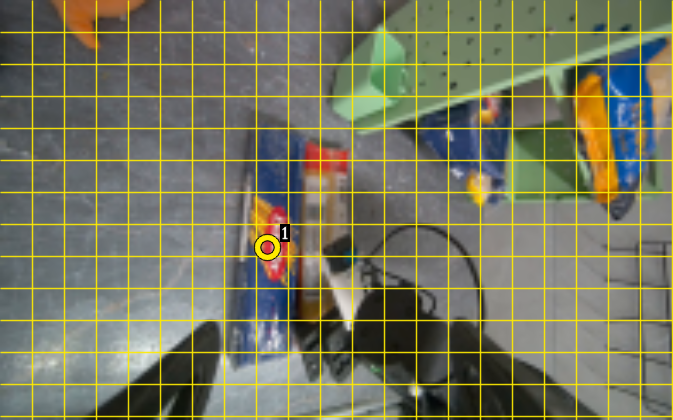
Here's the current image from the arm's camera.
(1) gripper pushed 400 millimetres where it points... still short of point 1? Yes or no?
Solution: No
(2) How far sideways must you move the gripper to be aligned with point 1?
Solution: 80 millimetres left
